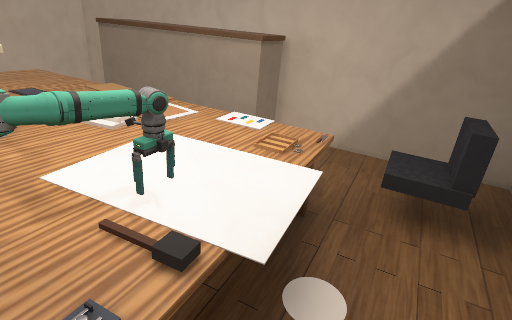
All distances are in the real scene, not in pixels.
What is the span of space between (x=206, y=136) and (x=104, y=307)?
1.517 meters

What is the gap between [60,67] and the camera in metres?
5.708

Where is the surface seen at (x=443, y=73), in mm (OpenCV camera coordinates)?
(2126, -981, 3570)

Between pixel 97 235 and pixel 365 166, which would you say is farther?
pixel 365 166

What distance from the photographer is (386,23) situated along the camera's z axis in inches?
144.32

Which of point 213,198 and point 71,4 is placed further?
point 71,4

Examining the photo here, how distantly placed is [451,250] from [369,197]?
2.854 feet

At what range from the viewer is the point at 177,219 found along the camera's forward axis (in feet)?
4.384

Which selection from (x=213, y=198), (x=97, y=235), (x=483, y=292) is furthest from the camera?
(x=483, y=292)

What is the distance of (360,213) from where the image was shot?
290.9 cm

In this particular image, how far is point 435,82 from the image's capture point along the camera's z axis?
3.634 m

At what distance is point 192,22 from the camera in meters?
4.834

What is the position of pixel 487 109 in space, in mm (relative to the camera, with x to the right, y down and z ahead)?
(2567, -560, 3492)

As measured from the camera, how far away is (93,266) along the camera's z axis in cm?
106.7

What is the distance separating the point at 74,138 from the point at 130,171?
26.51 inches

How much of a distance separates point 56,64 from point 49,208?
540.7 centimetres

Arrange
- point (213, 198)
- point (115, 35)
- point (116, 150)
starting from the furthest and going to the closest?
point (115, 35)
point (116, 150)
point (213, 198)

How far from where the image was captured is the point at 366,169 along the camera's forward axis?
384.3 centimetres

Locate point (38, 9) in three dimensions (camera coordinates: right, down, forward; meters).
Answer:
(-3.563, -2.465, 5.158)

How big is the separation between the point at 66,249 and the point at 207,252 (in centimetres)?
50.2

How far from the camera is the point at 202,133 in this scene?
236.5 cm

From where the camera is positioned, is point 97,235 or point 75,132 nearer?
point 97,235

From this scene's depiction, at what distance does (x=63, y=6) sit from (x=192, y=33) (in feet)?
10.371
